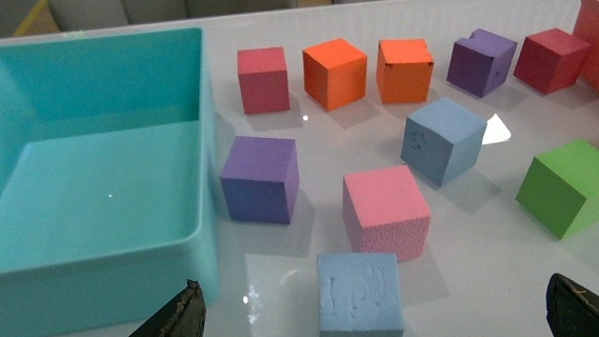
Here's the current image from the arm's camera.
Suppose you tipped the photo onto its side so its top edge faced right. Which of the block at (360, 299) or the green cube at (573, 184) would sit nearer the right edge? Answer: The green cube.
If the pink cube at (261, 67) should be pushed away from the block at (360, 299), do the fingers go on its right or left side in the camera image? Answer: Right.
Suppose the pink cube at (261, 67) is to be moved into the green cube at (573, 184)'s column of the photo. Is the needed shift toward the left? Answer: No.
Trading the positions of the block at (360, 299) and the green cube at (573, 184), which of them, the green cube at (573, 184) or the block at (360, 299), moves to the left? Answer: The green cube.
